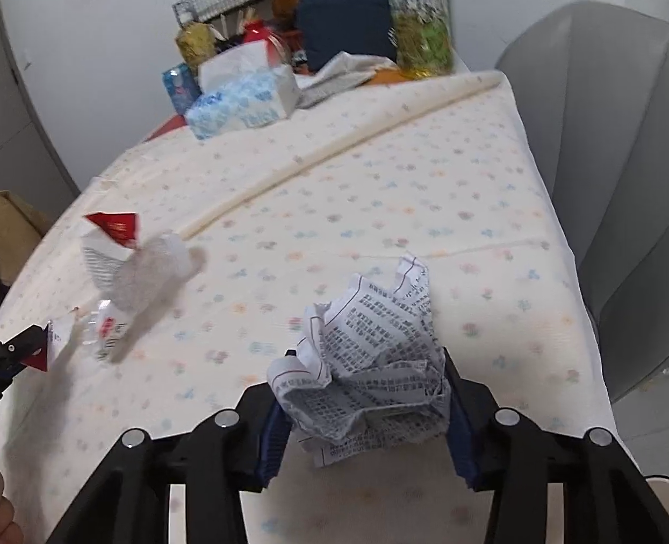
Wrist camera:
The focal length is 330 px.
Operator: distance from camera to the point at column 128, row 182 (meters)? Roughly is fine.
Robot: Around 0.35 m.
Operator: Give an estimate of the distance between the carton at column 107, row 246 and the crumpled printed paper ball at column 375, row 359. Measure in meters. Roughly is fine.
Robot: Around 0.17 m.
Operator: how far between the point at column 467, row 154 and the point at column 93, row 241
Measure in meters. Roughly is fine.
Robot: Around 0.28 m.
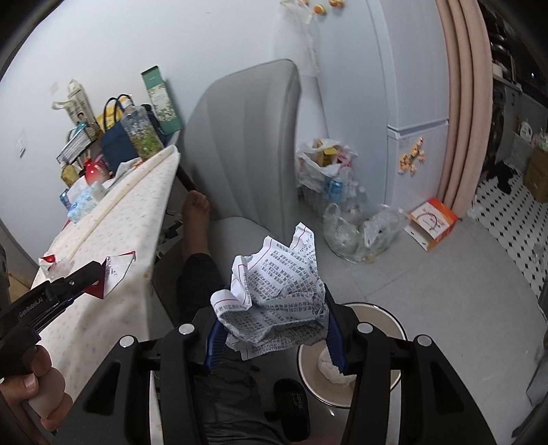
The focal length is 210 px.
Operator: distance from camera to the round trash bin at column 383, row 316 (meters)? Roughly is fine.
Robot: Around 0.40 m.
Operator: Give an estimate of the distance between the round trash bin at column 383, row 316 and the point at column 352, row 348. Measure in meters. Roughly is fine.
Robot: Around 0.43 m.
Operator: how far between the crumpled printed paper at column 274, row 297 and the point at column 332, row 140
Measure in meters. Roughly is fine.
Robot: Around 1.15 m.
